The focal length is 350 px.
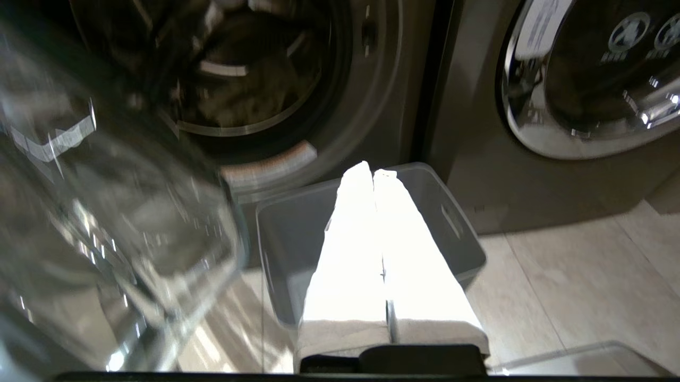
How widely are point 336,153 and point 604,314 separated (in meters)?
0.732

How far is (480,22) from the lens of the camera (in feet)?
1.632

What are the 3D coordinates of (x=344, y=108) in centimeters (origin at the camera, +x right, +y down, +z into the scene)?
(0.7, -15.2, 61.1)

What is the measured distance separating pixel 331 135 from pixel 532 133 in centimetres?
37.4

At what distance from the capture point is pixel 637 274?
2.862ft

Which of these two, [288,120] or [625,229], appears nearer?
[288,120]

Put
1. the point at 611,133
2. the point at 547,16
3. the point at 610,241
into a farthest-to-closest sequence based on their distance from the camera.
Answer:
the point at 610,241, the point at 611,133, the point at 547,16

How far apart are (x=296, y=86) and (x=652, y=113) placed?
2.204ft

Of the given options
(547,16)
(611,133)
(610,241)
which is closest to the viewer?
(547,16)

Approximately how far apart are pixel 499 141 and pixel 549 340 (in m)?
0.469

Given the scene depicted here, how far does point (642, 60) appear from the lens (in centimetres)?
57.4

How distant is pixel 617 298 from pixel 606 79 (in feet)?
1.803

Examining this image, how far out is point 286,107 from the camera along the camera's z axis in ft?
1.993

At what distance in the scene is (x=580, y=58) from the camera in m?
0.553

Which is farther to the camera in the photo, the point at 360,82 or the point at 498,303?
the point at 498,303

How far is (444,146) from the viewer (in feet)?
2.228

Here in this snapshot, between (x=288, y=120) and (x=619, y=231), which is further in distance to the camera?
(x=619, y=231)

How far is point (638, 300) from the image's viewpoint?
0.824 meters

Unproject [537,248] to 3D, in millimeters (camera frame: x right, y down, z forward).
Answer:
(525, 143, 921)

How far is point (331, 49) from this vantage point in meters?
0.538

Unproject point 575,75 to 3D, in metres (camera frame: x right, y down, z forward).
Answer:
(0.389, -0.198, 0.571)

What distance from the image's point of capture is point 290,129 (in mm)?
636

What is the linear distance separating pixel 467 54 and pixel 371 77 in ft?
0.501
